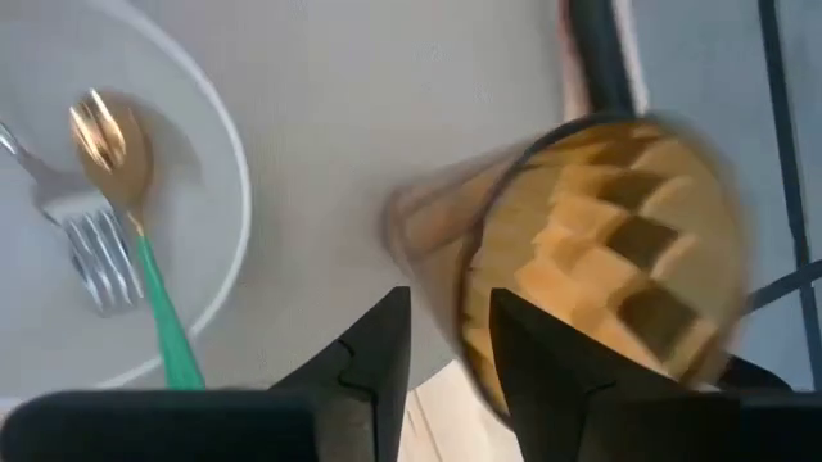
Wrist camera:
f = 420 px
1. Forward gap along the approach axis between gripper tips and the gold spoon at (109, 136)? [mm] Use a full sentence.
Ignoring sideways offset, the gold spoon at (109, 136) is ahead of the fingertips along the gripper's pointing direction by 106 millimetres.
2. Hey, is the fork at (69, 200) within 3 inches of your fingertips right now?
no
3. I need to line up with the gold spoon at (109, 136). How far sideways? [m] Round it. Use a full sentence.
With respect to the gripper tips, the lateral displacement of the gold spoon at (109, 136) is 0.15 metres to the left.
